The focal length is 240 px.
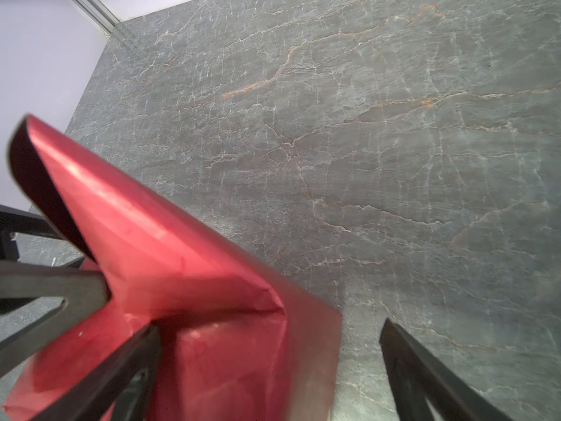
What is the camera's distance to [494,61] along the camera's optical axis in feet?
0.643

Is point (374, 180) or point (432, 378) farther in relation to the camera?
point (374, 180)

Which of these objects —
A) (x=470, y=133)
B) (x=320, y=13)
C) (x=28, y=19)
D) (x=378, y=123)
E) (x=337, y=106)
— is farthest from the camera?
(x=28, y=19)

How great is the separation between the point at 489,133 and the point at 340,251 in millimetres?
140

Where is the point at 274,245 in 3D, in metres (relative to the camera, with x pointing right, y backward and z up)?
(-0.006, -0.228, -0.031)

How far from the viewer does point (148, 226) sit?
0.239 ft

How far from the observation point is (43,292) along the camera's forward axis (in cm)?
9.6

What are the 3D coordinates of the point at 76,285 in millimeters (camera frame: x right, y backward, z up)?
(-91, -102, -31)

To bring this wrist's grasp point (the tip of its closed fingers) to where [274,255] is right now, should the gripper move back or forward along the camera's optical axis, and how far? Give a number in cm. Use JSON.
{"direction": "forward", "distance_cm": 12.9}

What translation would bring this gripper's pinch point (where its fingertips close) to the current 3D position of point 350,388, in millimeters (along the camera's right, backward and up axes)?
(56, -82, -74)

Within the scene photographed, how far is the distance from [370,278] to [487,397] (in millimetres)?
87

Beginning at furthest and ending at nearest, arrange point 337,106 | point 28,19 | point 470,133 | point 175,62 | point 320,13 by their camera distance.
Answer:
point 28,19 > point 175,62 > point 320,13 > point 337,106 > point 470,133

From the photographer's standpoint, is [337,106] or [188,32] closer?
[337,106]

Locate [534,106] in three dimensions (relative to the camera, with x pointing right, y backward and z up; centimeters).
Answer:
(18.6, -17.8, 7.1)

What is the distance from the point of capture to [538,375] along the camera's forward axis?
0.479 feet

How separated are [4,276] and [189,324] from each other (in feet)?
0.240

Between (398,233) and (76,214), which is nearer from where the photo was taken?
(76,214)

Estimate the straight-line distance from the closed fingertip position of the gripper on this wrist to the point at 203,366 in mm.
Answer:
25

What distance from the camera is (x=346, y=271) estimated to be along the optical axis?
19.9 centimetres

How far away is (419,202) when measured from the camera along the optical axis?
0.626 ft

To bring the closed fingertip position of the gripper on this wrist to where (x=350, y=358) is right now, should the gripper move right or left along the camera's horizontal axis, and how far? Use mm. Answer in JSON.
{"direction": "right", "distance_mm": 57}

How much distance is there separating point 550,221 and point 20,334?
292 millimetres

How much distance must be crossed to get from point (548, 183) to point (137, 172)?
1.413 feet

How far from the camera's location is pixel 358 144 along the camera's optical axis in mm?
222

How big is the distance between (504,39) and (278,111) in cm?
20.0

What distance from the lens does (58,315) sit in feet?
0.328

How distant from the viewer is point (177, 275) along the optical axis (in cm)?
7.7
